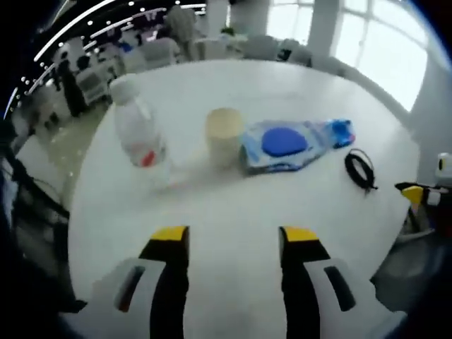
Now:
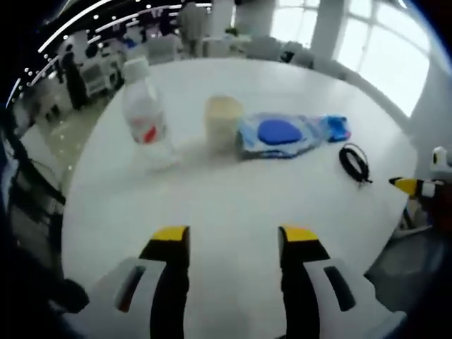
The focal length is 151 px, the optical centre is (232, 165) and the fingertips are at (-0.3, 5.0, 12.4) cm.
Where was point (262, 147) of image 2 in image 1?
[267, 162]
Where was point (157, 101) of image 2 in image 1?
[152, 121]
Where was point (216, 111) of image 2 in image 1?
[216, 129]
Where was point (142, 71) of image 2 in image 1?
[131, 91]
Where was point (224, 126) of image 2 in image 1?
[226, 144]
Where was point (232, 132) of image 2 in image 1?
[234, 149]
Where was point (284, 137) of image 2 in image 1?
[290, 147]
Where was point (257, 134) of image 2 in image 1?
[261, 146]
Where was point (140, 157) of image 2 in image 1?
[141, 179]
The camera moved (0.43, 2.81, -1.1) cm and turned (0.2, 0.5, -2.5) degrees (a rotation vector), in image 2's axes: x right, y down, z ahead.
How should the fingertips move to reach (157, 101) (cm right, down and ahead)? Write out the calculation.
Match in image 1: (152, 121)
Lens distortion: too large to triangulate
Estimated depth ≈ 16.2 cm
Right of the camera ≈ -9.4 cm
Down from the camera ≈ -8.2 cm
Offset = (right, down, depth) - fingertips = (-9.4, -8.2, 16.2) - (-0.3, 5.0, 12.4) = (-9.1, -13.2, 3.8) cm
Between the fingers? no
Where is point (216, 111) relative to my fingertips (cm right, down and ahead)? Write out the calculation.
Match in image 1: (216, 129)
Lens distortion: too large to triangulate
Estimated depth ≈ 21.4 cm
Right of the camera ≈ -2.3 cm
Down from the camera ≈ -8.1 cm
Offset = (right, down, depth) - fingertips = (-2.3, -8.1, 21.4) - (-0.3, 5.0, 12.4) = (-2.0, -13.1, 9.0) cm
Between the fingers? no
